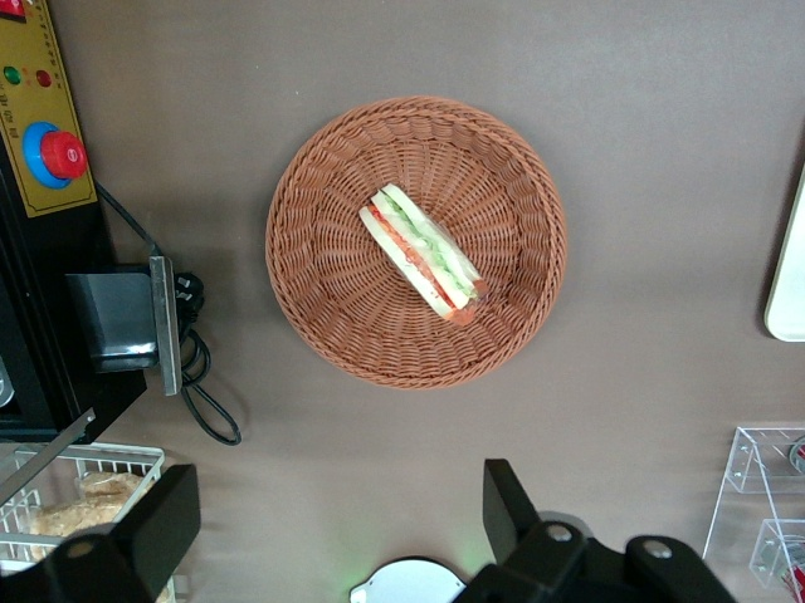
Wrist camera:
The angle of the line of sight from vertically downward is 21 deg.
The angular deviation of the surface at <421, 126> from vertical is 29 deg.
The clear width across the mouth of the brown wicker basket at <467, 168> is 27.4 cm.
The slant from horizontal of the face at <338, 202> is 1 deg.
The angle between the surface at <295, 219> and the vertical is 29 deg.
